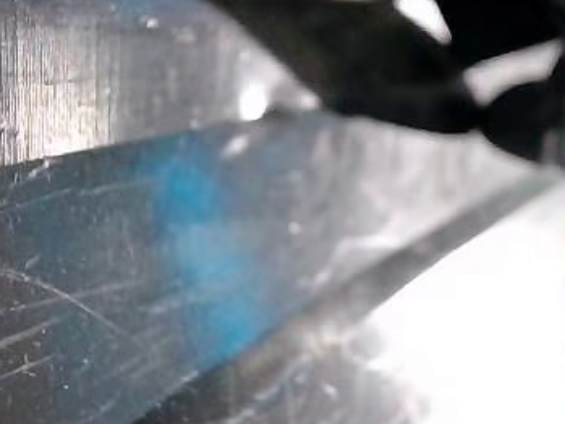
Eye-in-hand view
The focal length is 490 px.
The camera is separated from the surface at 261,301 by 9 centimeters.
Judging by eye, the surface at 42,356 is 7 centimeters from the camera.
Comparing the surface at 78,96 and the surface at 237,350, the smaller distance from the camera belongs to the surface at 78,96.
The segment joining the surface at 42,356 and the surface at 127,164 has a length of 3 centimeters.
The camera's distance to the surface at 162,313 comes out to 8 centimeters.
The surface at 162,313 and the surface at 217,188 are 2 centimeters apart.
